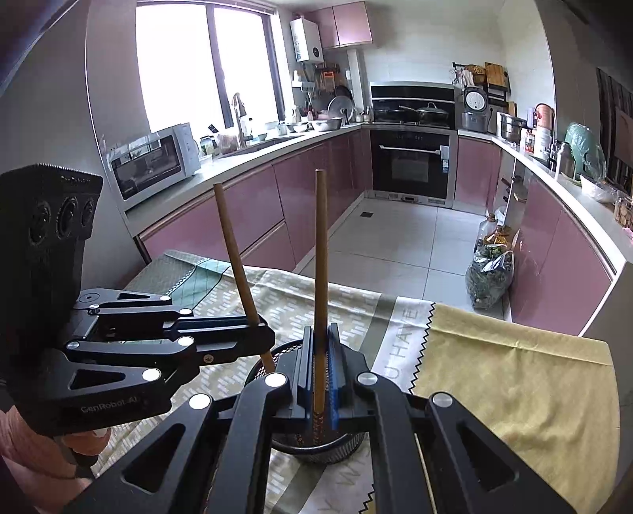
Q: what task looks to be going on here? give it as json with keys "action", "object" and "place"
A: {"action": "handling with a gripper", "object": "wooden stick", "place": "dark mesh cup on a cloth-covered table"}
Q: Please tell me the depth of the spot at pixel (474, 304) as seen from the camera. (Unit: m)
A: Around 1.15 meters
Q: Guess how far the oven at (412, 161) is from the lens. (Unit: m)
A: Around 1.99 meters
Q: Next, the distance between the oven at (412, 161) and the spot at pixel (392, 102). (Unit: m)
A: Around 0.74 meters
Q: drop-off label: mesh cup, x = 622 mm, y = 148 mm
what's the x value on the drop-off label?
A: 622 mm
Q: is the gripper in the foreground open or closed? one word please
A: closed
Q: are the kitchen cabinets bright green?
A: no, the cabinets are a pinkish mauve.
